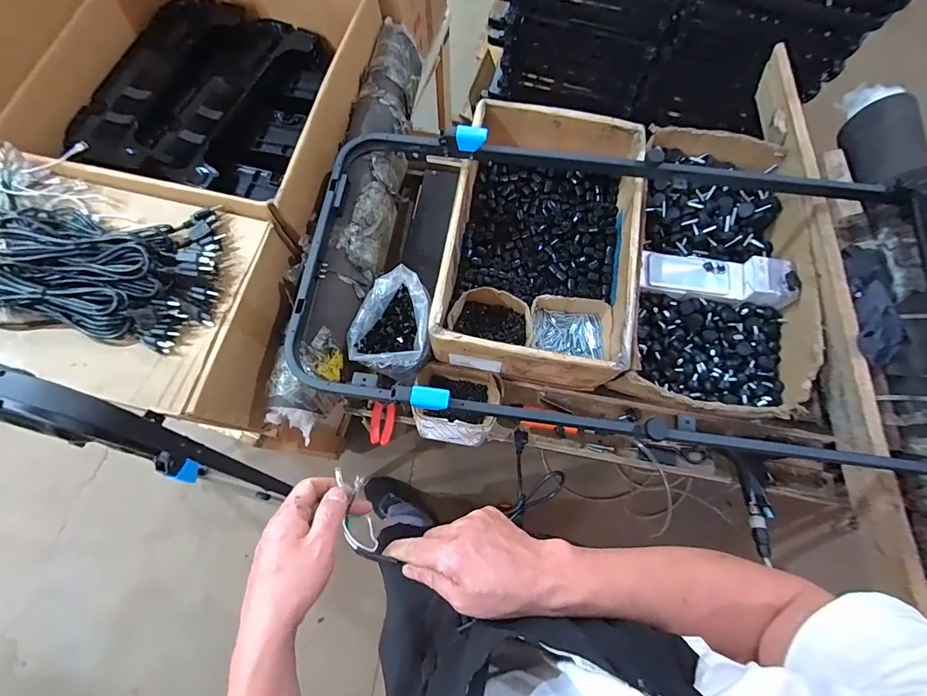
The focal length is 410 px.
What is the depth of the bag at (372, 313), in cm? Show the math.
Edge pixels: (401, 264), (401, 383)
True size ≈ 22.5 cm
Size in pixels = 383 - 264 = 119 px
Depth = focal length * true size / size in pixels = 410 * 22.5 / 119 = 77.5 cm
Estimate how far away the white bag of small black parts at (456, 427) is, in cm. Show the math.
Edge pixels: (416, 382), (501, 399)
True size ≈ 17.4 cm
Size in pixels = sqrt((501 - 416)^2 + (399 - 382)^2) = 87 px
Depth = focal length * true size / size in pixels = 410 * 17.4 / 87 = 82.0 cm
